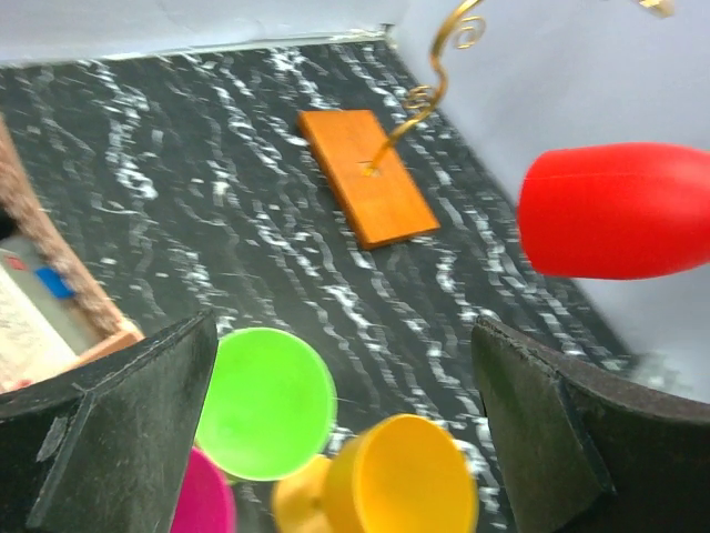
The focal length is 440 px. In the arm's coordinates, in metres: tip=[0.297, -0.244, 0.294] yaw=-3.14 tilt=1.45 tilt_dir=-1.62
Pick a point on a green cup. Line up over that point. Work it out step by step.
Green cup: at (267, 419)
Going straight down, the gripper lands at: (245, 417)
Offset right in the image ≈ 0.012 m
Offset up in the image ≈ 0.000 m
Image right, in the arm's axes = (cos(yaw), sin(yaw)) = (cos(-3.14), sin(-3.14)) = (-1.000, -0.002)
Image up, in the arm's axes = (-sin(yaw), cos(yaw)) = (0.002, -1.000)
Move = offset right * image right + offset up * image up = 0.012 * (-1.000, -0.002) + 0.000 * (0.002, -1.000) = (-0.012, 0.000) m
Target = tip + move = (0.297, -0.244) + (-0.012, 0.000) = (0.285, -0.244) m
Distance to move = sqrt((-0.012)^2 + 0.000^2) = 0.012 m
Lined up to begin with (within 0.02 m)? 0.012 < 0.02, so yes
